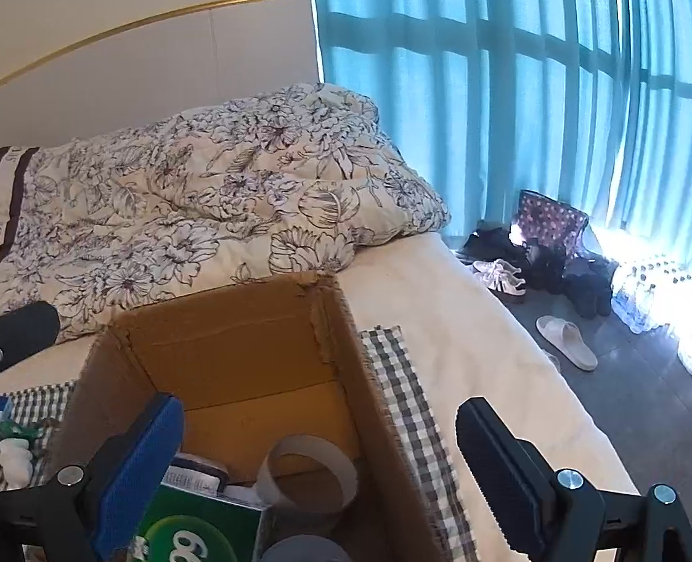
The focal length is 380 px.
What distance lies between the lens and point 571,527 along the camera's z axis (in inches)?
2.11

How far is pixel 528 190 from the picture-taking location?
1.724 m

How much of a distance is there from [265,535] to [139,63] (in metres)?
1.313

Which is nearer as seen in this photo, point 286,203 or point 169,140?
point 286,203

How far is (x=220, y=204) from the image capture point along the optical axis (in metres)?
0.626

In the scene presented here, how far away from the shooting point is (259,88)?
112.3cm

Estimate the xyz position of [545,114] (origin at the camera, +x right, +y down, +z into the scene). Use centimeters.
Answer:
(95.1, -78.8, 149.8)

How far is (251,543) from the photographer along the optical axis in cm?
17.4

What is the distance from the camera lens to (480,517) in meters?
0.266

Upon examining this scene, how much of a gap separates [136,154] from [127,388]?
65.4 cm

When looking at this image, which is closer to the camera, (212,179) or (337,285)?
(337,285)

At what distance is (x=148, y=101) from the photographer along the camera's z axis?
40.65 inches

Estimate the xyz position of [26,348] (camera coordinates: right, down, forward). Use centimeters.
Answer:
(-11.2, 2.3, 9.8)

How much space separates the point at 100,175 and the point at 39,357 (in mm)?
460

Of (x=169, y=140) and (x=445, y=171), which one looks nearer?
(x=169, y=140)

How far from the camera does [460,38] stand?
119.8 cm

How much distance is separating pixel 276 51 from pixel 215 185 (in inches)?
27.96
